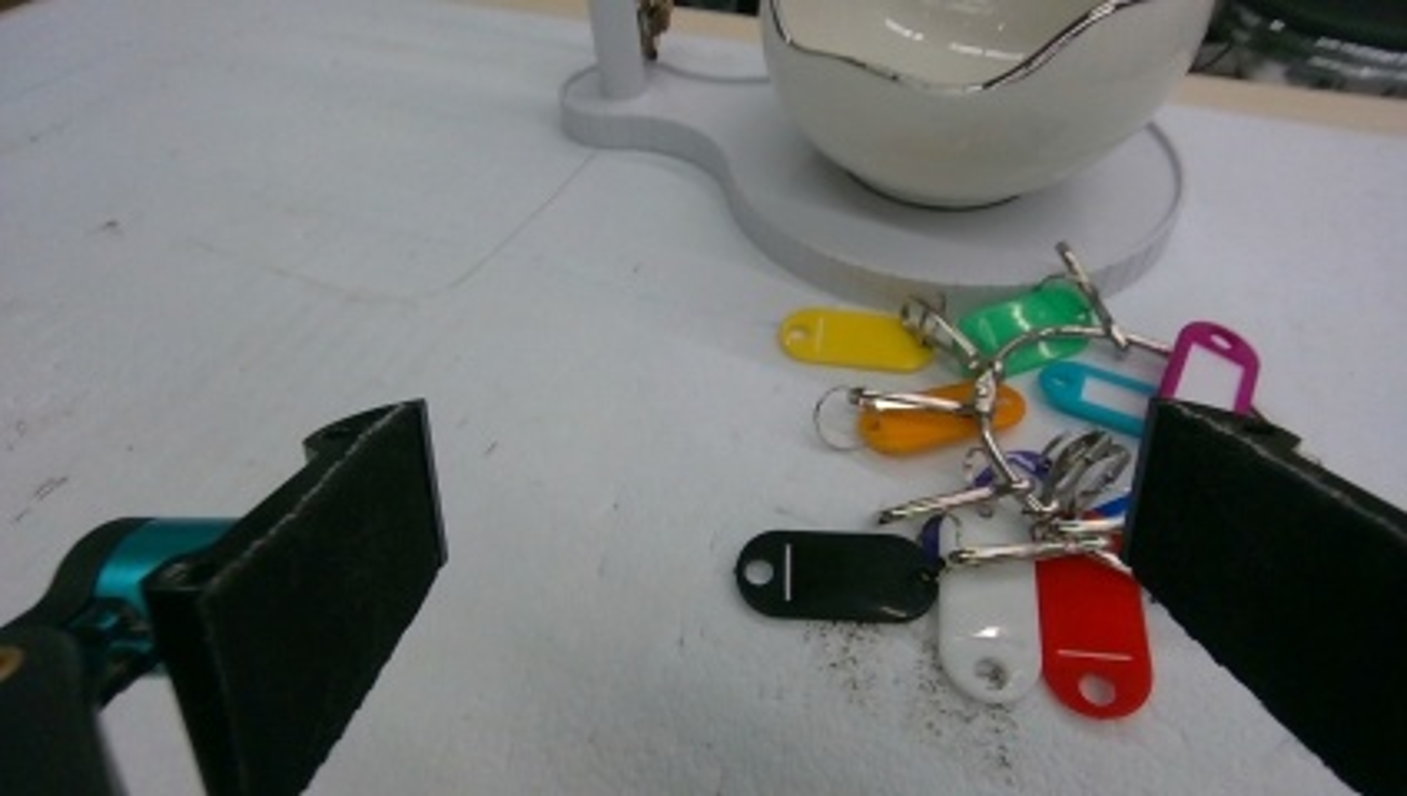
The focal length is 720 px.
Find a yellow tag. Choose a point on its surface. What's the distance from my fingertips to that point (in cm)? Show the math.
Where the fingertips would meet: at (759, 439), depth ≈ 11.2 cm
Yellow tag: at (841, 339), depth ≈ 22.6 cm
Ahead = object depth − fingertip depth = 22.6 − 11.2 = 11.4 cm
Right of the fingertips ≈ 3.4 cm
Down from the fingertips ≈ -2.4 cm
Total distance = √(ahead² + right² + down²) = √(11.4² + 3.4² + (-2.4)²) = 12.1 cm
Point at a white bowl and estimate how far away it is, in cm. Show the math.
Pixel: (963, 97)
Edge pixels: (784, 102), (1163, 102)
Apparent span = 1163 − 784 = 379 px
Actual span ≈ 11.1 cm
Depth = focal length × actual span ÷ apparent span = 720 × 11.1 ÷ 379 = 21.1 cm
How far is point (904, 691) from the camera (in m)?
0.157
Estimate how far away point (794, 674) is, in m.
0.160
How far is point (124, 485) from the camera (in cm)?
20.6
